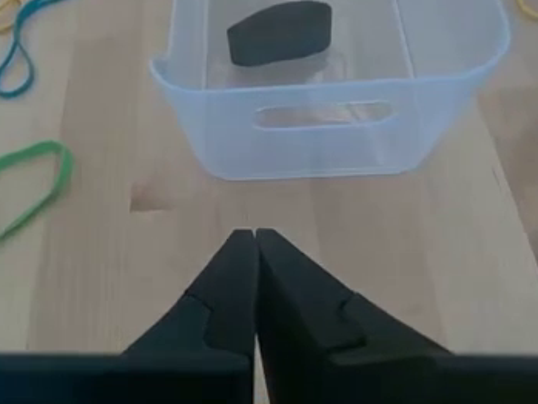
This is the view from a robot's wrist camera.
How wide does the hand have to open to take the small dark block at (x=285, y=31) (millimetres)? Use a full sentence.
The real width of the small dark block at (x=285, y=31) is roughly 32 mm.

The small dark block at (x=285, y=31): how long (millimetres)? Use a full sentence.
In the real world, the longest dimension of the small dark block at (x=285, y=31) is about 58 mm.

